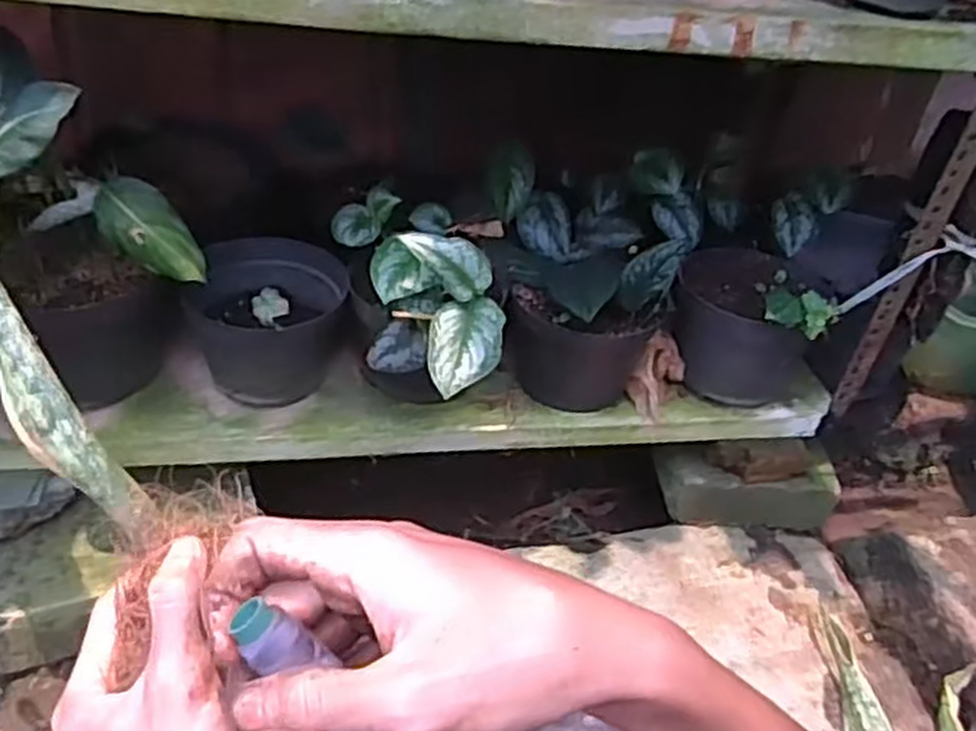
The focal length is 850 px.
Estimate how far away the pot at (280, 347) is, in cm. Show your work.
Edge pixels: (265, 236), (265, 407)
Physical size ≈ 18.8 cm
Size in the image = 407 − 236 = 171 px
Distance = focal length × physical size / size in the image = 850 × 18.8 / 171 = 93.5 cm
